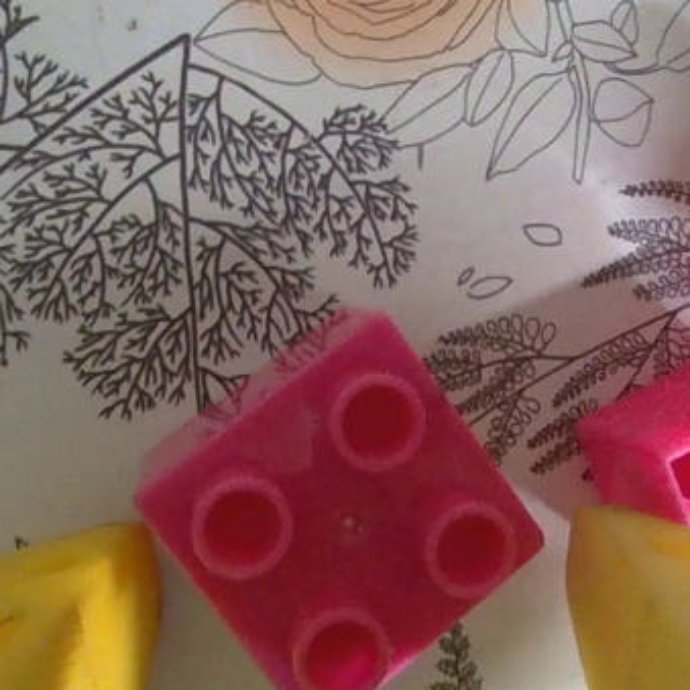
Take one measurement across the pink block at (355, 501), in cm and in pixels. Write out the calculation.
Real size ≈ 3.0 cm
Edge pixels: (218, 606), (462, 422)
Apparent size = √((462 - 218)² + (606 - 422)²) = 306 px
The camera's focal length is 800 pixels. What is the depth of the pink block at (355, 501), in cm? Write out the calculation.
Distance from the camera = focal length × real size / apparent size = 800 × 3.0 / 306 = 7.8 cm
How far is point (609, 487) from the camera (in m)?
0.100
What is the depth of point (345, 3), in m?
0.101
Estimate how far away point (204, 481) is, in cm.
7.7
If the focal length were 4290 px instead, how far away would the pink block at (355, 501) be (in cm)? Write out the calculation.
Distance from the camera = focal length × real size / apparent size = 4290 × 3.0 / 306 = 42.1 cm
